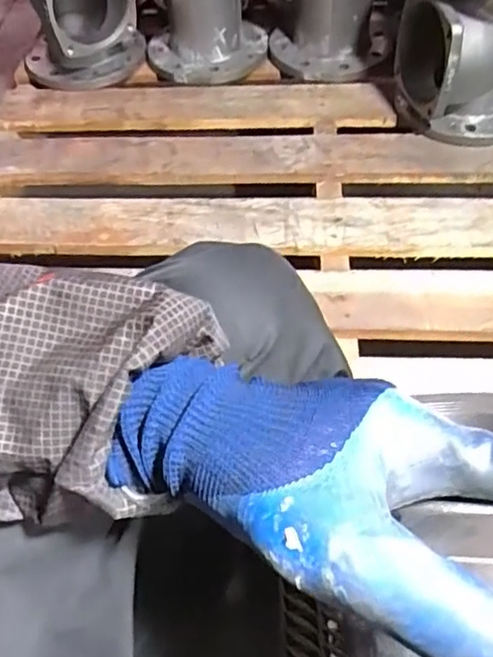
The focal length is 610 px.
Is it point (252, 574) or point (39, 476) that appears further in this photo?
point (252, 574)

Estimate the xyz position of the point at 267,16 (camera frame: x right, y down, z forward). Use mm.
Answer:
(40, -586, 1162)

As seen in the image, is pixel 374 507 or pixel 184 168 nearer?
pixel 374 507

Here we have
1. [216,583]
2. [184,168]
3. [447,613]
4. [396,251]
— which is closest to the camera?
[447,613]

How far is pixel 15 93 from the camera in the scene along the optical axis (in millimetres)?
1056

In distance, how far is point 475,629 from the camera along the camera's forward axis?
0.167m

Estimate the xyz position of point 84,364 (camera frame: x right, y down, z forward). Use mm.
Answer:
(-65, 14, 244)

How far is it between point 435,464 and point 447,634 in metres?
0.055

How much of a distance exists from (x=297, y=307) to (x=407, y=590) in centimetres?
17.1

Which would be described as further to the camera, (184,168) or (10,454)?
(184,168)

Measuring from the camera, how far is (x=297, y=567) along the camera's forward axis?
0.189m

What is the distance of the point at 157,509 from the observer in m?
0.264

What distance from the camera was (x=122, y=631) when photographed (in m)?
0.324

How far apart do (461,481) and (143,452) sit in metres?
0.115

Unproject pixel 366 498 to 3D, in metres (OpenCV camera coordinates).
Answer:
(0.038, 0.054, 0.191)

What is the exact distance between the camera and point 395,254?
79.7 centimetres

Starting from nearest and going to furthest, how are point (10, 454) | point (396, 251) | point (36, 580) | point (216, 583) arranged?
point (10, 454)
point (36, 580)
point (216, 583)
point (396, 251)

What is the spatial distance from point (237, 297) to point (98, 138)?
0.768 m

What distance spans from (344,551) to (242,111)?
2.950ft

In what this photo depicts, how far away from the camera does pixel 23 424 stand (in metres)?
0.248

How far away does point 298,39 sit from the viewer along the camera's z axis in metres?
1.008

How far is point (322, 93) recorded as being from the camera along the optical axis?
3.212 feet

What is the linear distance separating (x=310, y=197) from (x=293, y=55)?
0.305m
